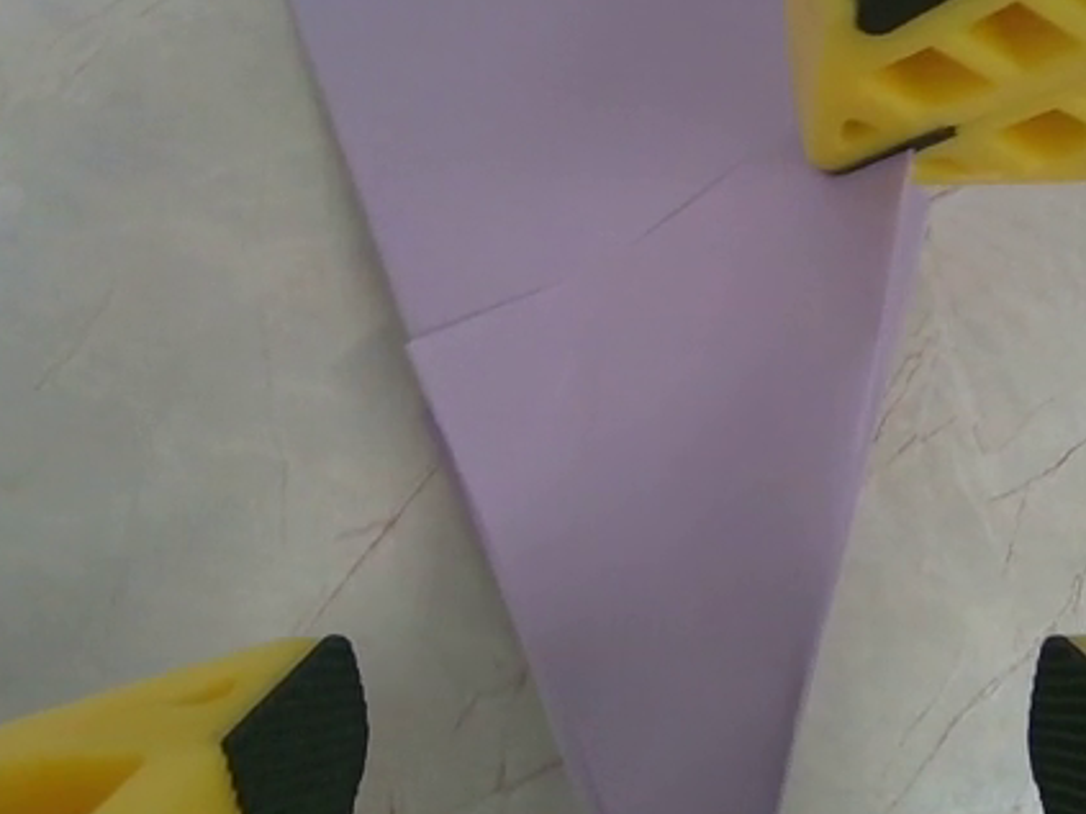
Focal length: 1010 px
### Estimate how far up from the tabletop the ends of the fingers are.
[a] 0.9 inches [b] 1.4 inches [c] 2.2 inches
[c]

